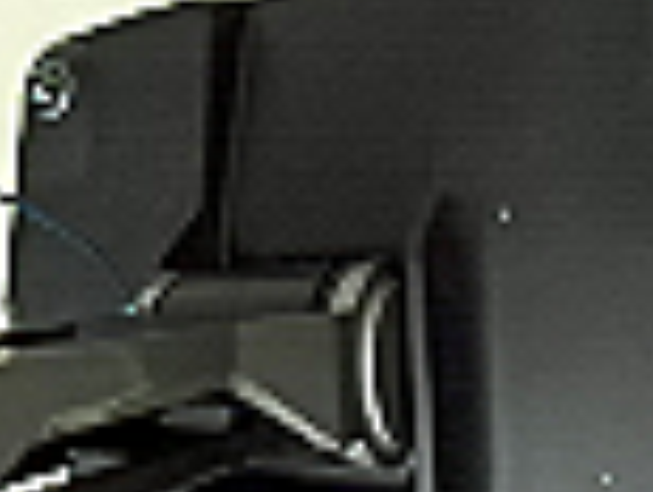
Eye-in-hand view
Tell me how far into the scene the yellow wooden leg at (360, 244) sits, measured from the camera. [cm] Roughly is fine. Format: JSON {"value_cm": null}
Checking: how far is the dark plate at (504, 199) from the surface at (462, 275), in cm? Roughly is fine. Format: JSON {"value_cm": 5}
